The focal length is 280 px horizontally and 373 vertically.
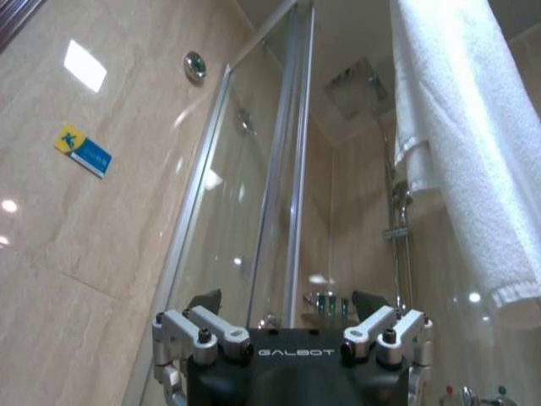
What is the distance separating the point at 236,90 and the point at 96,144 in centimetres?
50.6

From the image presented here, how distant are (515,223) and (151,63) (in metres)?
0.99

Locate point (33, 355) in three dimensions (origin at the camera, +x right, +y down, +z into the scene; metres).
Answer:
(-0.494, 0.228, 0.570)

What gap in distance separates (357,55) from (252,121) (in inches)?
20.02

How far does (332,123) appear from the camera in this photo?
161.2 cm

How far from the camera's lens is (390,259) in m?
1.23

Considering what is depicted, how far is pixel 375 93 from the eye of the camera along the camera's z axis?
1.20 meters

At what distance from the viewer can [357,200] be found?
1463 mm

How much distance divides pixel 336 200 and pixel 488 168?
116.6 centimetres

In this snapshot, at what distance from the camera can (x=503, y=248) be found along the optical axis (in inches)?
13.94

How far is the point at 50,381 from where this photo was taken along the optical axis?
1.902ft

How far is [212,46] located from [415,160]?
920mm

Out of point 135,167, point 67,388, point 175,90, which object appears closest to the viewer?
point 67,388

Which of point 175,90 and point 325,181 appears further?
point 325,181

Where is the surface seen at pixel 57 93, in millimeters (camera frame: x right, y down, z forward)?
(-554, -222, 707)

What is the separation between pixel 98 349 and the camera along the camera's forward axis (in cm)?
65.2

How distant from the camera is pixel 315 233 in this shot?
1416 mm

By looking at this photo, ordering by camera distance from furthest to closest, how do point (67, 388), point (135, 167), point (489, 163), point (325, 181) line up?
1. point (325, 181)
2. point (135, 167)
3. point (67, 388)
4. point (489, 163)

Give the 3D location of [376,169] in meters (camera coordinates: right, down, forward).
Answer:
(0.545, -0.153, 1.445)

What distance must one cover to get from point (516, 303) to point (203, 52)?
111.6 centimetres

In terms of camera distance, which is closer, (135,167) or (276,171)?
(276,171)

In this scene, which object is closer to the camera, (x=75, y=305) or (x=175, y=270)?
(x=75, y=305)

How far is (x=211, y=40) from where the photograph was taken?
1.16 meters
